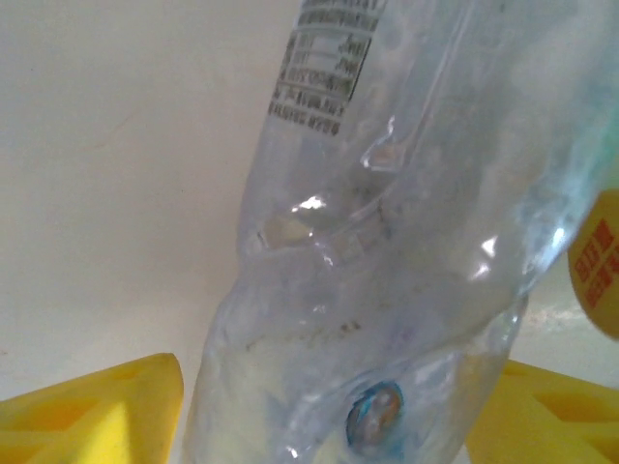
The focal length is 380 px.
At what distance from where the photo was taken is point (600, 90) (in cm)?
8.7

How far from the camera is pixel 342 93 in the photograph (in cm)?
9.2

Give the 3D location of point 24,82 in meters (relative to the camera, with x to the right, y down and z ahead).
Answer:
(-0.078, -0.041, 0.103)

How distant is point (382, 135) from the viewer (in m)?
0.094

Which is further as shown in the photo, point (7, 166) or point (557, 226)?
point (7, 166)

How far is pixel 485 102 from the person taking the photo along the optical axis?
0.090 meters

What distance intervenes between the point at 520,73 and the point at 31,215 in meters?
0.139

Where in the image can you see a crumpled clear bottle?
(387, 290)

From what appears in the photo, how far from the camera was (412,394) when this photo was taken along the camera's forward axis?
7.1 centimetres

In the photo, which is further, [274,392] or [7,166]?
[7,166]

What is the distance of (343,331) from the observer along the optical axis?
0.250 feet

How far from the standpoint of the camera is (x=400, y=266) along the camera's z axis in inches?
3.34

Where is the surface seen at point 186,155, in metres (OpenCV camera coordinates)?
(-0.034, -0.021, 0.103)

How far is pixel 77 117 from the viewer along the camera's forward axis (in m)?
0.104

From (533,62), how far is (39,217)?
0.460ft

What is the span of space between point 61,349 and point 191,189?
7.4cm

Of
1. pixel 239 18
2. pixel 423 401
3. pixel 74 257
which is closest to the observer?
pixel 423 401

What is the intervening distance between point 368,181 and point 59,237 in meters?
0.093
